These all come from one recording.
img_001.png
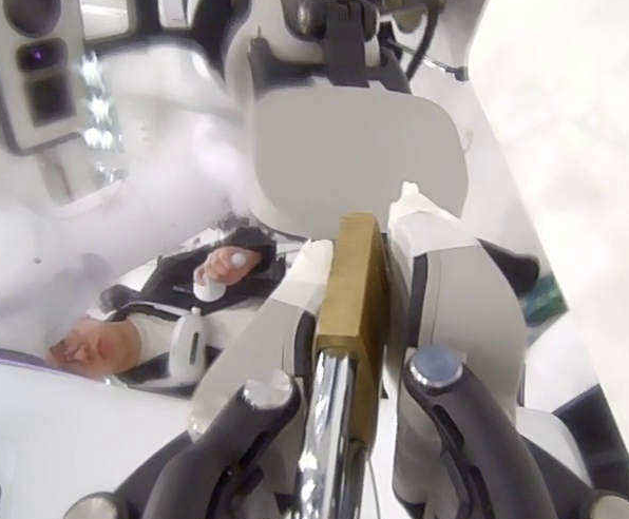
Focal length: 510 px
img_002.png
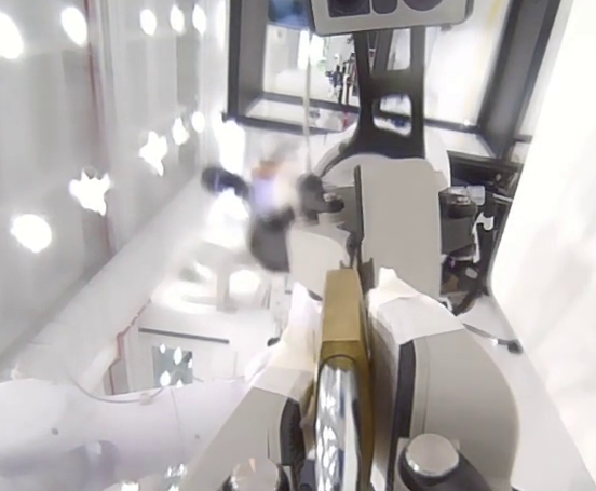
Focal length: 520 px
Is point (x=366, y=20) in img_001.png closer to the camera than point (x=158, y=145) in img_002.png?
yes
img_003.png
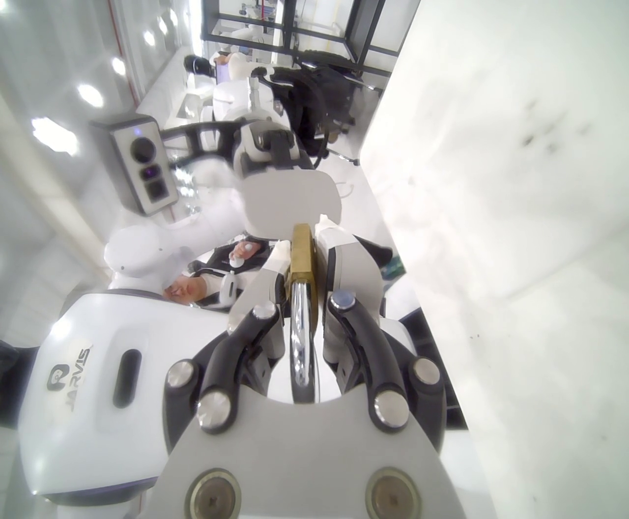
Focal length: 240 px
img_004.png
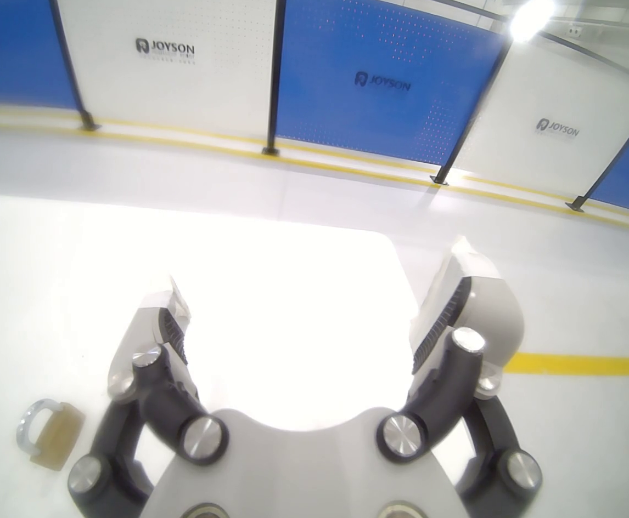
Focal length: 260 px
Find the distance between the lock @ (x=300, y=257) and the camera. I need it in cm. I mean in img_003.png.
9.3
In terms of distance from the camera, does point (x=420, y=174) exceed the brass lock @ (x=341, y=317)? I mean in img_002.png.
yes
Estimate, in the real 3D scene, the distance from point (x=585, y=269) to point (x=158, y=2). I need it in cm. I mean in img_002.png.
608.2
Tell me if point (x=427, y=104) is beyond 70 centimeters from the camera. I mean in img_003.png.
no
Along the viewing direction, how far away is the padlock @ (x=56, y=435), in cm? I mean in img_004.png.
18.8
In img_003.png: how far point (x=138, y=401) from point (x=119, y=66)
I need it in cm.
558.7
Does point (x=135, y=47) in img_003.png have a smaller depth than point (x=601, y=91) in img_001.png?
no
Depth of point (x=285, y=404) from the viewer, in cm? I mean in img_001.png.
8.3
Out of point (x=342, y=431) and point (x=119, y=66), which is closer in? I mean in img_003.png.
point (x=342, y=431)
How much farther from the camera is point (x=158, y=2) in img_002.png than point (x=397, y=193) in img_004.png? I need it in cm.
376.7
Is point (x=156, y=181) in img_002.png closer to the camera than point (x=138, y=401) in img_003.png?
no
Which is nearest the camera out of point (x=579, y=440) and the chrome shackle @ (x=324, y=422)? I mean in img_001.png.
chrome shackle @ (x=324, y=422)
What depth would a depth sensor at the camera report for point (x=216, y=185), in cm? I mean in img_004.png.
169.5
